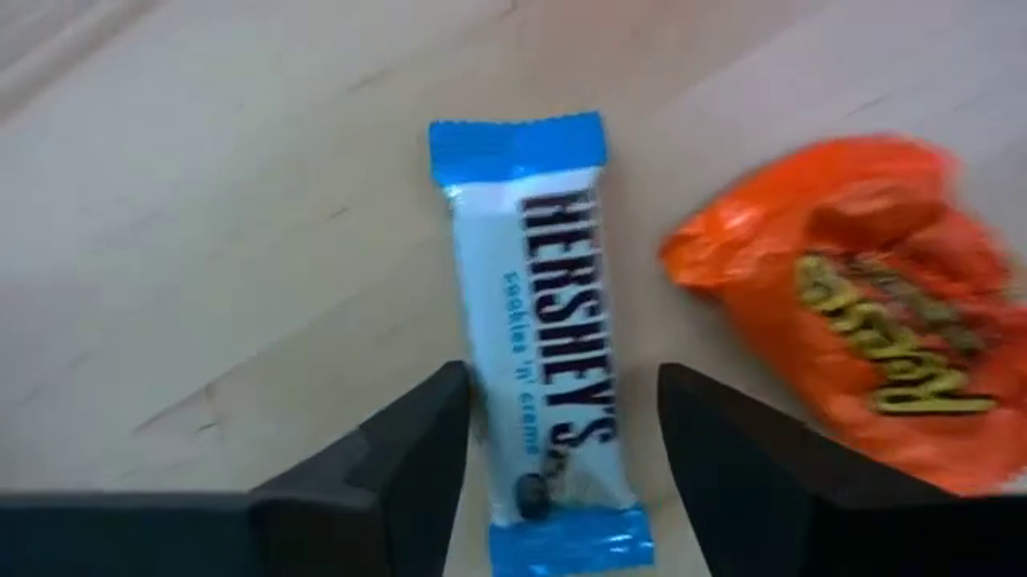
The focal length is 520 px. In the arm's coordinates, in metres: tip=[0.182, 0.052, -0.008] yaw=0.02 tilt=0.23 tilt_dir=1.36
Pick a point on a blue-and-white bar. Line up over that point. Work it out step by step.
Blue-and-white bar: at (539, 335)
Where the gripper would land: (566, 383)
Offset right in the picture ≈ -0.006 m
Offset up in the picture ≈ 0.012 m
Picture right, in the arm's axes = (cos(yaw), sin(yaw)) = (cos(0.02), sin(0.02)) = (1.000, 0.020)
Picture up, in the arm's axes = (-sin(yaw), cos(yaw)) = (-0.020, 1.000)
Move = offset right × picture right + offset up × picture up = -0.006 × (1.000, 0.020) + 0.012 × (-0.020, 1.000) = (-0.006, 0.012) m
Target = tip + move = (0.182, 0.052) + (-0.006, 0.012) = (0.176, 0.064) m
Length of the move = √((-0.006)² + 0.012²) = 0.013 m
Lined up before the move (within 0.02 m)? 0.013 < 0.02, so yes
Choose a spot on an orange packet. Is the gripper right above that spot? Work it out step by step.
Orange packet: at (876, 313)
Where the gripper would land: (566, 383)
Offset right in the picture ≈ 0.056 m
Offset up in the picture ≈ 0.017 m
Picture right, in the arm's axes = (cos(yaw), sin(yaw)) = (cos(0.02), sin(0.02)) = (1.000, 0.020)
Picture up, in the arm's axes = (-sin(yaw), cos(yaw)) = (-0.020, 1.000)
Move = offset right × picture right + offset up × picture up = 0.056 × (1.000, 0.020) + 0.017 × (-0.020, 1.000) = (0.056, 0.018) m
Target = tip + move = (0.182, 0.052) + (0.056, 0.018) = (0.238, 0.070) m
Length of the move = √(0.056² + 0.018²) = 0.059 m
Lined up (within 0.02 m)? 0.059 ≥ 0.02, so no
